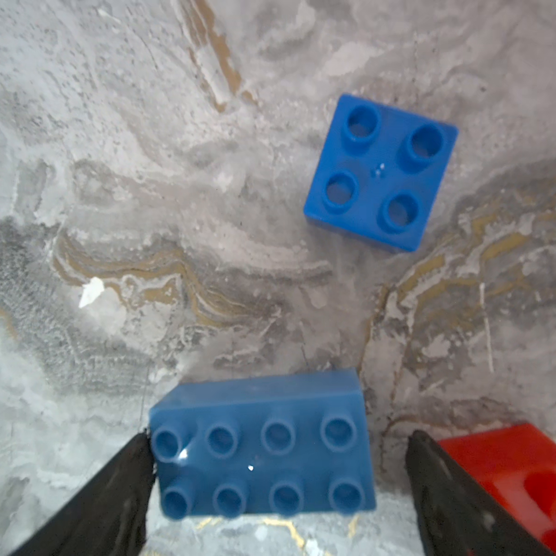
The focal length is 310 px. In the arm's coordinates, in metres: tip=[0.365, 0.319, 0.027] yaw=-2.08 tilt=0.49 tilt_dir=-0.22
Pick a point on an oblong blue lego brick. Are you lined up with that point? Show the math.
Oblong blue lego brick: pixel (298, 404)
Where the gripper would land: (284, 451)
Offset right in the picture ≈ 0.006 m
Offset up in the picture ≈ 0.018 m
Picture right, in the arm's axes = (cos(yaw), sin(yaw)) = (cos(-2.08), sin(-2.08)) = (-0.487, -0.873)
Picture up, in the arm's axes = (-sin(yaw), cos(yaw)) = (0.873, -0.487)
Move = offset right × picture right + offset up × picture up = 0.006 × (-0.487, -0.873) + 0.018 × (0.873, -0.487) = (0.013, -0.014) m
Target = tip + move = (0.365, 0.319) + (0.013, -0.014) = (0.378, 0.305) m
Length of the move = √(0.013² + (-0.014)²) = 0.019 m
Lined up (within 0.02 m)? 0.019 < 0.02, so yes
